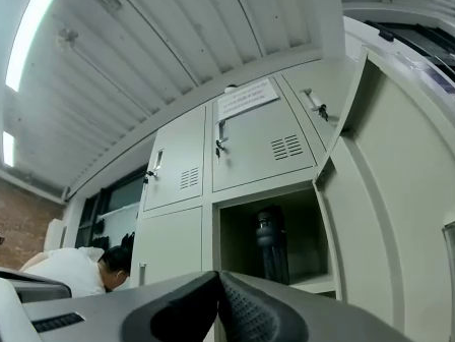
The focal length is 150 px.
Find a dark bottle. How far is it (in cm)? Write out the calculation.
Pixel: (272, 246)
Opposite edges: (259, 246), (287, 243)
Apparent size = √((287 - 259)² + (246 - 243)²) = 28 px
Real size ≈ 7.1 cm
Depth = focal length × real size / apparent size = 150 × 7.1 / 28 = 38.0 cm
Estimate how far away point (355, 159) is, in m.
0.15
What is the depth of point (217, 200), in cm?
40.2
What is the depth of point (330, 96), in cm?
35.0
